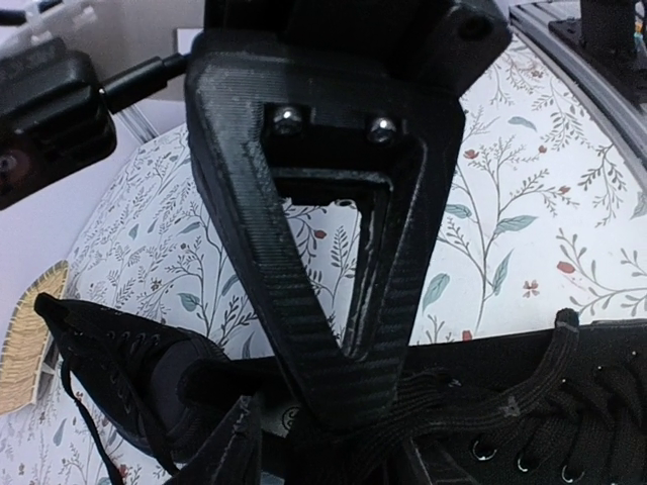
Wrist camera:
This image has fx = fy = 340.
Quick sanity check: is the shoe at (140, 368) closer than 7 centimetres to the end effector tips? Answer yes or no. No.
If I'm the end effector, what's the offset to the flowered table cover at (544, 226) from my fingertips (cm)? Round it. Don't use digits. Right: thirteen centimetres, up: two centimetres, forward: ten centimetres.
